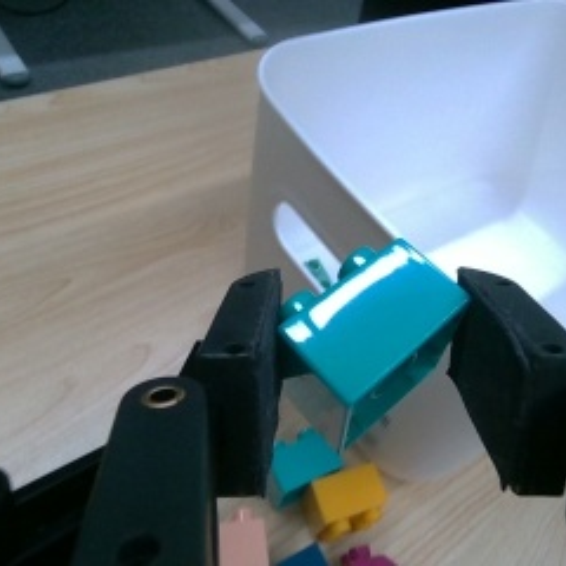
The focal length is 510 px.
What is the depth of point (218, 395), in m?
0.073
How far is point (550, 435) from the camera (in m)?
0.075
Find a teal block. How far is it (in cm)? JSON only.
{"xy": [364, 333], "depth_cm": 8.9}
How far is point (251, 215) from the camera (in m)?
0.250
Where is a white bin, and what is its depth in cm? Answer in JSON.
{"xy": [430, 145], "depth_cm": 35.4}
